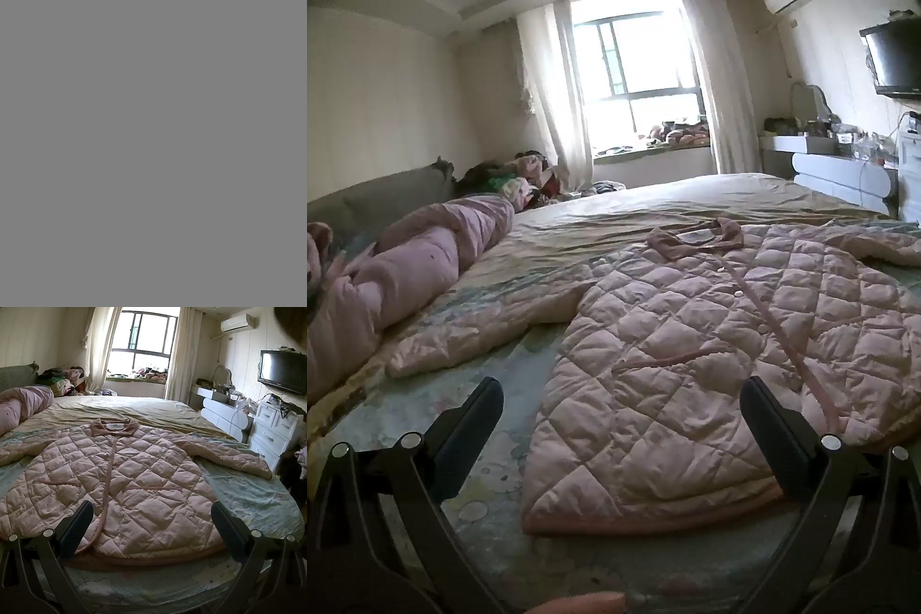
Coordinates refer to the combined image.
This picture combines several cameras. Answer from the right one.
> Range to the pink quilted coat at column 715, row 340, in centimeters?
33.2cm
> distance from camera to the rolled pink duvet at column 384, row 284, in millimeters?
617mm
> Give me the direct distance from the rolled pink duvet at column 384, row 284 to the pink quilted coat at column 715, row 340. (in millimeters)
815mm
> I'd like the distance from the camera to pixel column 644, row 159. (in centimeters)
263.0cm
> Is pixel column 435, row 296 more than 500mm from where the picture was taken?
yes
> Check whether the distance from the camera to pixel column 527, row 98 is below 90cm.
no
